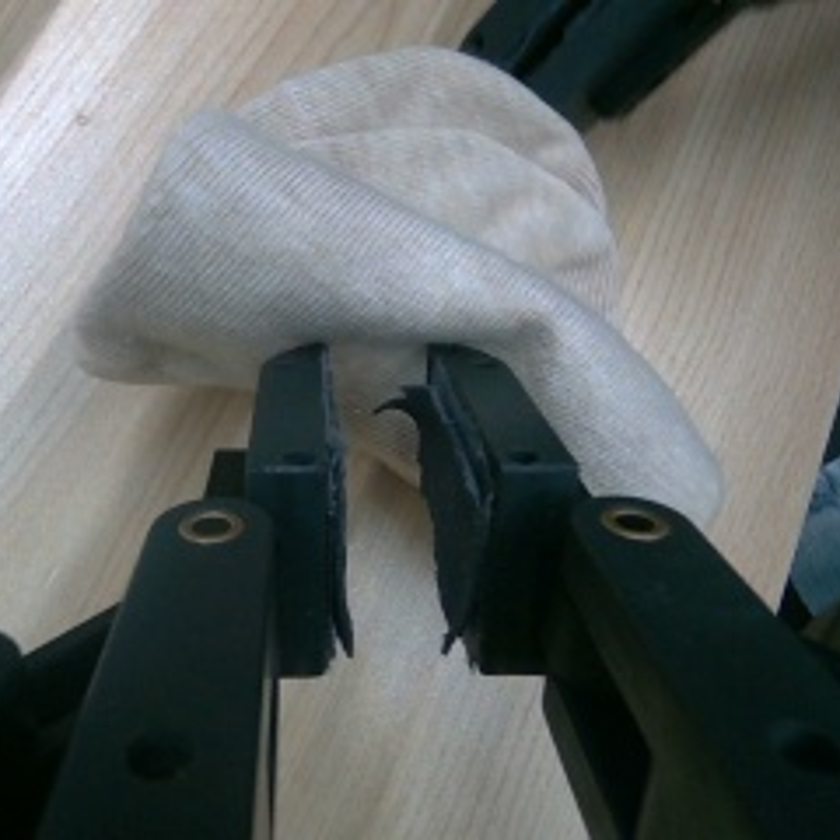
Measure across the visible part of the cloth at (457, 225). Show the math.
Real size: about 6.0 cm
Edges: (381, 460), (506, 78)
Size in pixels = sqrt((506 - 381)^2 + (460 - 78)^2) = 402 px
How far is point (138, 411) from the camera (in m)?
0.133
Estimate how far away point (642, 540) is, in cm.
6.9
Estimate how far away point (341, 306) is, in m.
0.093
